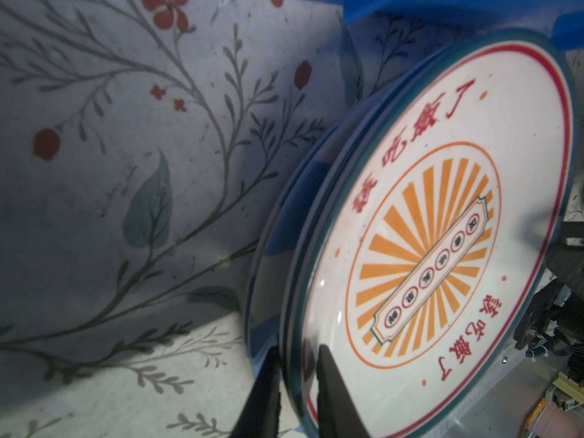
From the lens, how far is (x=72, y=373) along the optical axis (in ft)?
0.294

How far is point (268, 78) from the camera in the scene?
0.090m

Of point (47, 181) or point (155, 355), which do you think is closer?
point (47, 181)

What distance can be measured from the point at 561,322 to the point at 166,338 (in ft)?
1.588

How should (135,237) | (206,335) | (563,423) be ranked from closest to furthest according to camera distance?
(135,237) → (206,335) → (563,423)

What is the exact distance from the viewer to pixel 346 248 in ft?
0.321

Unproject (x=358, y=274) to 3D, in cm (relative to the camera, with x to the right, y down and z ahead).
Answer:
(3.0, 2.3, 10.9)

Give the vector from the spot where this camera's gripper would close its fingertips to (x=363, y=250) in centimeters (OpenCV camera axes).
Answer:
(3.0, -3.8, 1.2)

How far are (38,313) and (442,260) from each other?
0.177 meters

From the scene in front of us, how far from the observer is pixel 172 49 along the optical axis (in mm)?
75

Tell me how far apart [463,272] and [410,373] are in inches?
2.68

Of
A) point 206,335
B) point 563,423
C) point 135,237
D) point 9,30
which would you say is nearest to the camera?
point 9,30

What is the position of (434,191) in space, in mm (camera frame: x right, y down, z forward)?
(69, -12, 116)

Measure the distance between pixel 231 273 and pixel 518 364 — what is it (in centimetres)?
49.4

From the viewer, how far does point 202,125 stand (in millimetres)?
85

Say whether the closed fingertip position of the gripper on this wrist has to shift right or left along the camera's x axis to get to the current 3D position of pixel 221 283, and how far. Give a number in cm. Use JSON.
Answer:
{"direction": "left", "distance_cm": 3.1}

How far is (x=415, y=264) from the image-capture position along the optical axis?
0.421 ft

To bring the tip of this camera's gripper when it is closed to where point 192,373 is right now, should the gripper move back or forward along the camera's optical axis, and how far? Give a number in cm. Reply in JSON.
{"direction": "forward", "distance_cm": 1.8}

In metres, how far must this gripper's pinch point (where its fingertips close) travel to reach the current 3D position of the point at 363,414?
0.072

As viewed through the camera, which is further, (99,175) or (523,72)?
(523,72)

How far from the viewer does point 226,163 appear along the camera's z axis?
0.302ft

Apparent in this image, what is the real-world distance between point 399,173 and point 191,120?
82 millimetres

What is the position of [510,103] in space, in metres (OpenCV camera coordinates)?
(0.098, -0.049, 0.108)

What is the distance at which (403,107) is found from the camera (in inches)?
2.83

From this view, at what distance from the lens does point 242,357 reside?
122 mm

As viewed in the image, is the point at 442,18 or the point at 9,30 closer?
the point at 9,30

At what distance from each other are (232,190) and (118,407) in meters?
0.094
